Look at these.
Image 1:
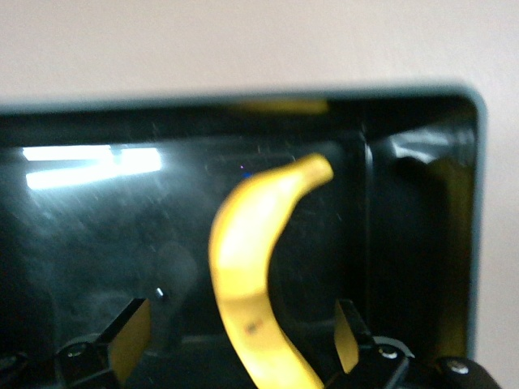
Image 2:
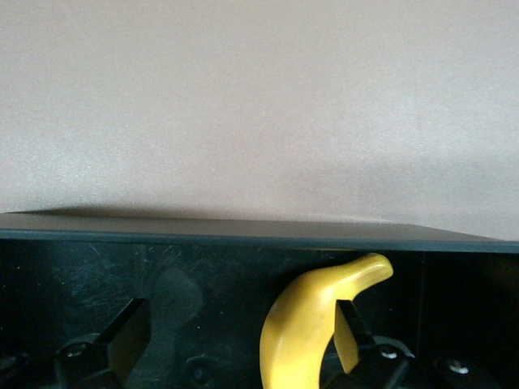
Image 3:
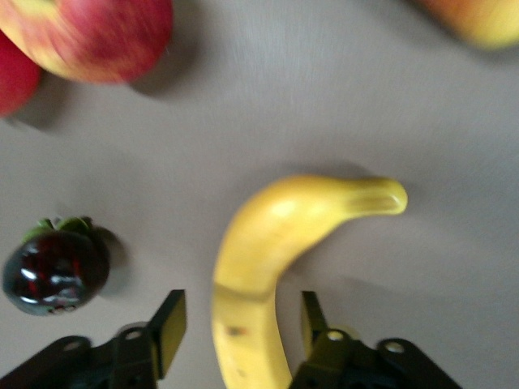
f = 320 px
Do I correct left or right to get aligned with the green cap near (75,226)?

left

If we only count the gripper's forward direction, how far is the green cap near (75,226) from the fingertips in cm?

6.4

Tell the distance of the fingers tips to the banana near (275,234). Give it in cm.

5.1

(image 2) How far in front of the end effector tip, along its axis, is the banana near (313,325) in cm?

1.6

